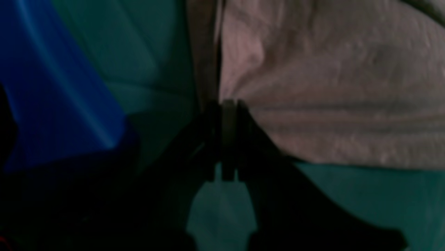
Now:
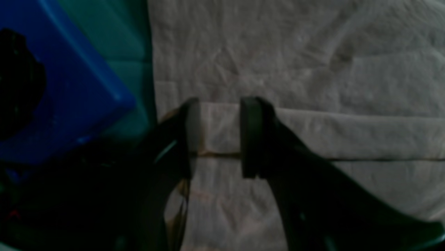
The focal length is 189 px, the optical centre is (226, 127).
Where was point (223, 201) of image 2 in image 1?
out of view
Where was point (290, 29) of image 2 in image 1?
[357, 56]
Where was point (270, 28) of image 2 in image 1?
[328, 52]
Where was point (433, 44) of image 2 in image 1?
out of view
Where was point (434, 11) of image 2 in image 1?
out of view
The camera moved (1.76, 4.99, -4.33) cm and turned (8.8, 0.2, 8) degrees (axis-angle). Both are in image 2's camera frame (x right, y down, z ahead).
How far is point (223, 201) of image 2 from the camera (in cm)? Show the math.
In image 1: out of view, so can't triangulate
Depth ≈ 16.2 cm
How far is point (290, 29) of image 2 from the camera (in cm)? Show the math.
In image 1: (357, 56)
Lens distortion: small
With the camera's turn undone = (357, 56) rotated by (-8.8, -0.2, -8) degrees = (341, 71)
Parallax in x = 341 − 290 = 51 px
Pixels from centre = 341 − 226 = 115 px
Depth = (focal length × move right − pixels from centre × move ahead) / parallax = (189 × 1.76 − 115 × (-4.33)) / 51 = (332.64 − (-497.95)) / 51 = 830.59 / 51 = 16.3 cm
